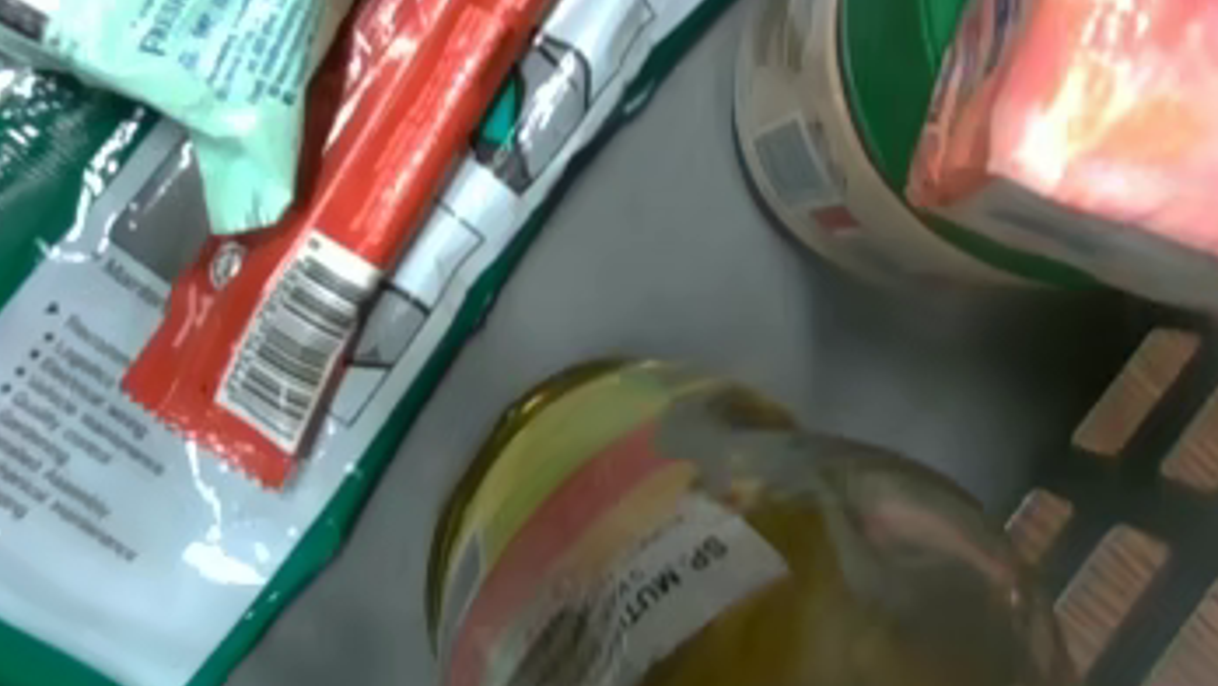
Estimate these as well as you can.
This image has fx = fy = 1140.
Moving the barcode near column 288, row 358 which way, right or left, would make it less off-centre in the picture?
Right
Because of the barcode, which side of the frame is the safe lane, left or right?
Right
